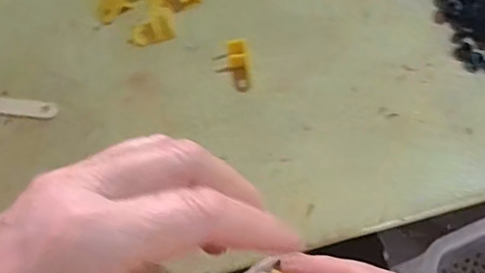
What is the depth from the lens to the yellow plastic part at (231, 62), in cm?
31.7
